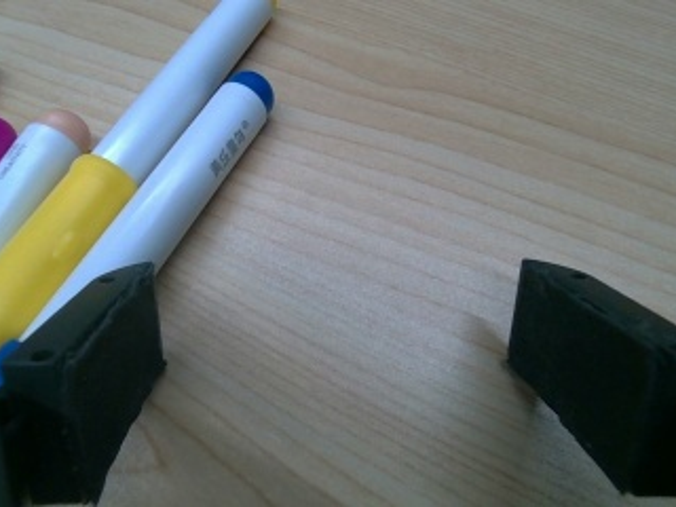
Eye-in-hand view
Which is closest to the camera between the blue marker at x=199, y=167 and the point at x=332, y=129?
a: the blue marker at x=199, y=167
b: the point at x=332, y=129
Answer: a
Calculate the distance from the point at x=486, y=81 to the blue marker at x=199, y=167.
a: 14.1 cm
b: 9.7 cm
Answer: b
Is the point at x=53, y=341 nearer to the point the photo was taken from than the point at x=233, y=463?
a: No
b: Yes
Answer: b
Where along the depth axis is the point at x=157, y=237, counting from the camera?
a: 9.9 cm
b: 19.9 cm
Answer: a
what's the real distance the point at x=332, y=129 to the point at x=53, y=341
a: 9.8 cm
b: 18.4 cm
Answer: a
How far is the point at x=233, y=463 to the point at x=307, y=24?
a: 9.2 cm
b: 14.0 cm
c: 21.3 cm
Answer: b
